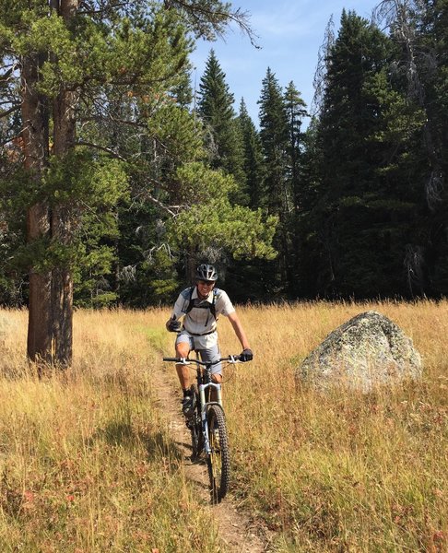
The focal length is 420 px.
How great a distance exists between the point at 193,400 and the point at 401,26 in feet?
69.4

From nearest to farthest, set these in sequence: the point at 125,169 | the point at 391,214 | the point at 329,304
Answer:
1. the point at 125,169
2. the point at 329,304
3. the point at 391,214

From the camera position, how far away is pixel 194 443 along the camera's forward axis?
187 inches

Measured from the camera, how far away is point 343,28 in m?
27.1

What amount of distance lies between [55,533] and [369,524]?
7.75ft

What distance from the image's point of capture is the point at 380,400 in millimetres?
5469

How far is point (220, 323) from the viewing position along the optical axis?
13.4m

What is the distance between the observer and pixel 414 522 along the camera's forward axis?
10.1ft

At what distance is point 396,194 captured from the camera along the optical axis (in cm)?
2494

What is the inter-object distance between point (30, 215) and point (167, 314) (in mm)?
10458

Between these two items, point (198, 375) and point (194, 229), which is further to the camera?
point (194, 229)

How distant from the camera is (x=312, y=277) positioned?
31.7 m

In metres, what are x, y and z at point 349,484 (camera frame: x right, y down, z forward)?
(1.07, 1.76, 3.60)

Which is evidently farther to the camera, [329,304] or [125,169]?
[329,304]

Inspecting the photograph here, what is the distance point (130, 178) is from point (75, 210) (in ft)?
3.91

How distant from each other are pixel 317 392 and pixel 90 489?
3370 mm

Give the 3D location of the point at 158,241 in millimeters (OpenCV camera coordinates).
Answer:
(-4295, -2313, 27688)

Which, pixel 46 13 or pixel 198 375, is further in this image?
pixel 46 13

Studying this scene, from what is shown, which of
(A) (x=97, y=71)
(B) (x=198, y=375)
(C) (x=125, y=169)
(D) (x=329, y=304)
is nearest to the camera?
(B) (x=198, y=375)

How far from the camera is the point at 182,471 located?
3.98 m

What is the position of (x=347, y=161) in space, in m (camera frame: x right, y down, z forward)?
(7.61, -7.10, 26.28)

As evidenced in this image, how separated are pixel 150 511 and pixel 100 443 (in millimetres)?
1385

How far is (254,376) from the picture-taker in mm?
7074
